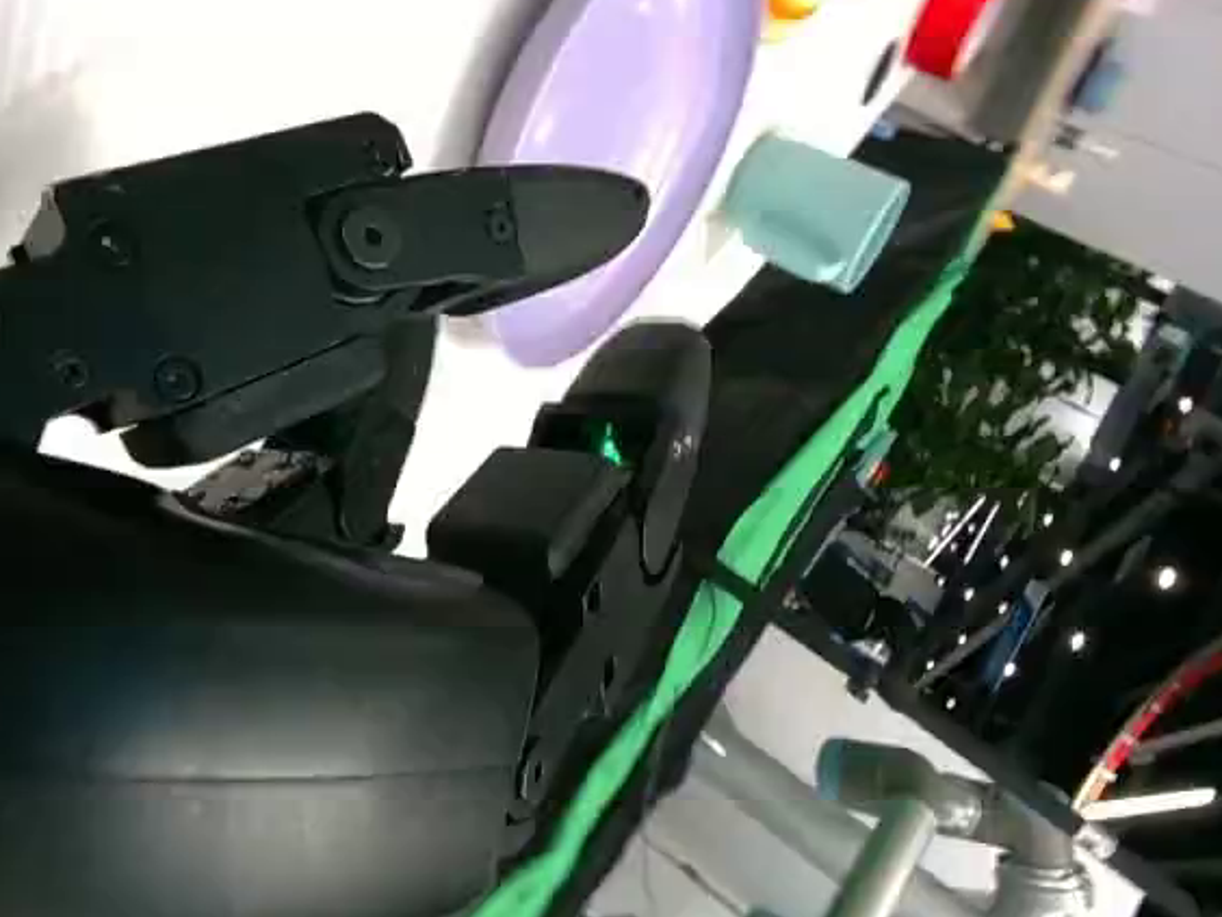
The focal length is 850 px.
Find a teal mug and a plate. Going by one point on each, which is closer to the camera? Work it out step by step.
Teal mug: pixel (802, 209), depth ≈ 53.0 cm
Plate: pixel (618, 115), depth ≈ 37.3 cm
Depths: 37.3 < 53.0
Closer to the camera: plate
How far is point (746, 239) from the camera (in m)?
0.567
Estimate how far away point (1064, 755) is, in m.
4.509
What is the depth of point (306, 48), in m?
0.232
